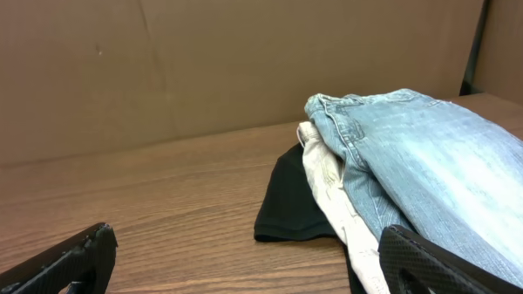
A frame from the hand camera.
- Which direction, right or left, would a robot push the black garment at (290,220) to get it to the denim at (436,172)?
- right
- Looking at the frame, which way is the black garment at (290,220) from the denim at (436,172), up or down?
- down
